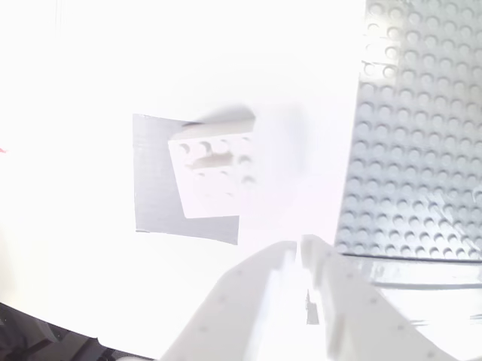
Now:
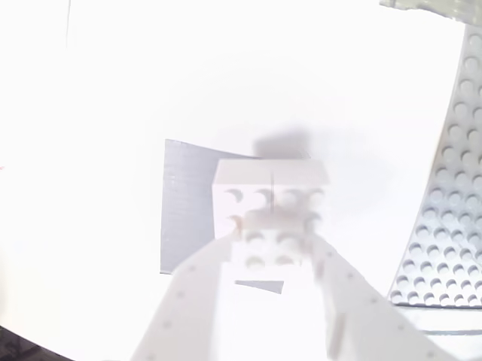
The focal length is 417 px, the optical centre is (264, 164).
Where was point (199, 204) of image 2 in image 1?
[162, 166]
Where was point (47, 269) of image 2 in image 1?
[42, 239]
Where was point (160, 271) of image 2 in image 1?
[136, 230]
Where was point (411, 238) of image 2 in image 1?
[345, 189]
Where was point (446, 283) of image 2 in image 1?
[388, 233]
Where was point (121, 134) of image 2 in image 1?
[99, 113]
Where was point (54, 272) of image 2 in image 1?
[49, 240]
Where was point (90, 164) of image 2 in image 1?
[76, 140]
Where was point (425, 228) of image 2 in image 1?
[356, 178]
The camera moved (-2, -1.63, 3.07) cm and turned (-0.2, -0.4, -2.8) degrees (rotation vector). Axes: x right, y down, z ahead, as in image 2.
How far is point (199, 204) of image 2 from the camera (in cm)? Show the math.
Same point in image 1: (162, 166)
Lens distortion: small
With the camera's turn undone = (162, 166) rotated by (0.2, 0.4, 2.8) degrees = (165, 160)
Disparity in y = 160 - 204 = -44 px
Pixels from centre = 160 - 164 = -4 px
Depth = (focal length * move down - pixels from centre * move ahead) / disparity = (417 * (-1.63) - (-4) * 3.07) / (-44) = (-679.71 - (-12.28)) / (-44) = -667.43 / (-44) = 15.2 cm
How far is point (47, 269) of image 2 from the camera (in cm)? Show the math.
Same point in image 1: (42, 239)
Lens distortion: too large to triangulate
Estimated depth: about 17.1 cm
